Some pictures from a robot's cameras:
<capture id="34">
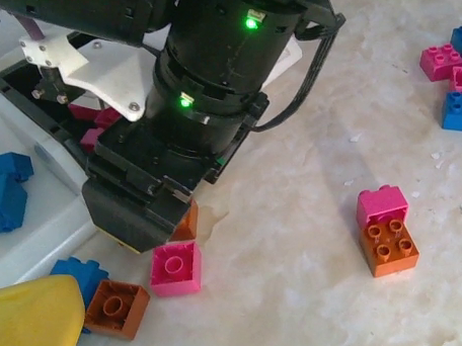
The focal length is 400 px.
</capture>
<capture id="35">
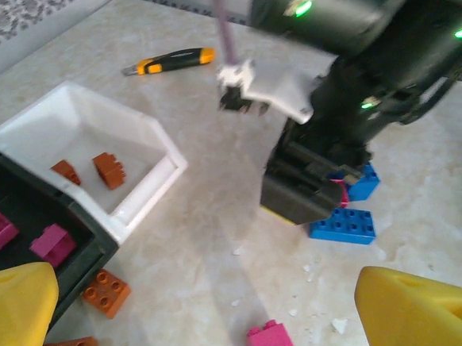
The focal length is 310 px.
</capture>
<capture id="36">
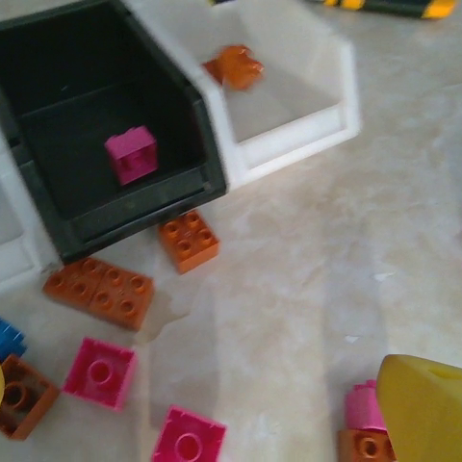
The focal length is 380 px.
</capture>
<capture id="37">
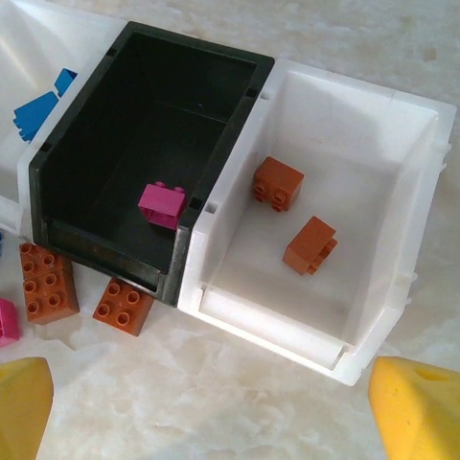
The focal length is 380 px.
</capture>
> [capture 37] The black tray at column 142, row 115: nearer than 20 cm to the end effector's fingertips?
nope
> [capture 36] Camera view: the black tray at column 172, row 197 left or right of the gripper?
left
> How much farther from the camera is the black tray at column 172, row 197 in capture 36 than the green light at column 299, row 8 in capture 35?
10.1 cm
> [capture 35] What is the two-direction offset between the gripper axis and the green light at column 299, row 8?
right: 4.5 cm, up: 7.5 cm
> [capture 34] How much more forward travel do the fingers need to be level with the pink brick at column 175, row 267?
15.3 cm
